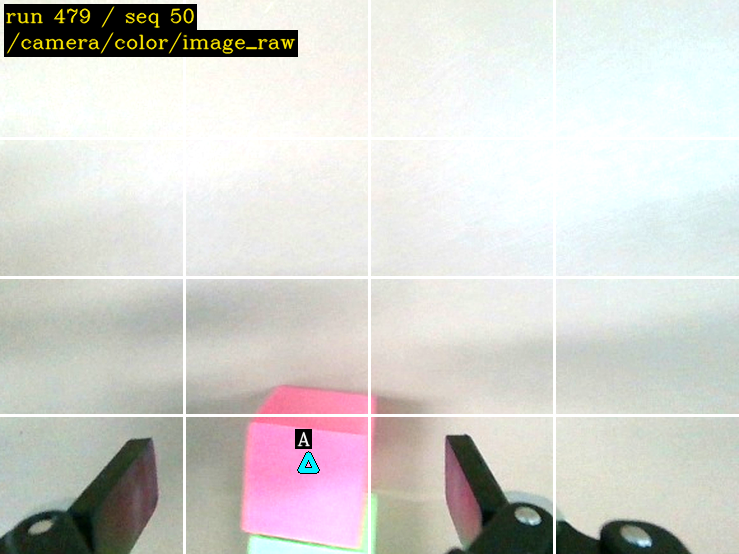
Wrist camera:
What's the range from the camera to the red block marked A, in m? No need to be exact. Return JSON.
{"answer_m": 0.24}

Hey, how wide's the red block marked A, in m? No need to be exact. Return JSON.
{"answer_m": 0.06}

